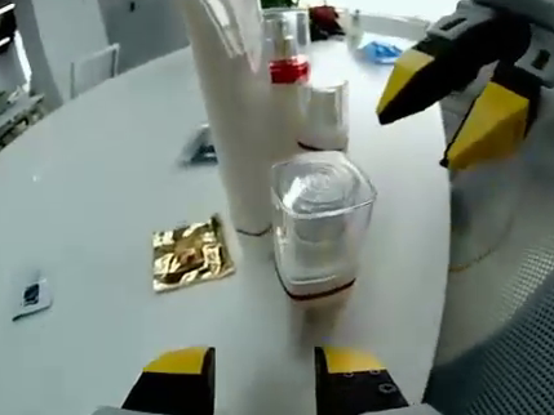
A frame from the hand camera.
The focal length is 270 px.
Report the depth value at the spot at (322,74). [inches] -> 22.4 inches or so.
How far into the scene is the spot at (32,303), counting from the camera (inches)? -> 6.5 inches from the camera.
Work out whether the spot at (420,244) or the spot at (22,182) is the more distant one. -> It's the spot at (22,182).
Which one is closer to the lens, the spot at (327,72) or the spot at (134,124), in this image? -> The spot at (134,124) is nearer.
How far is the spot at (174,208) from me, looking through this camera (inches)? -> It's roughly 9.8 inches from the lens.
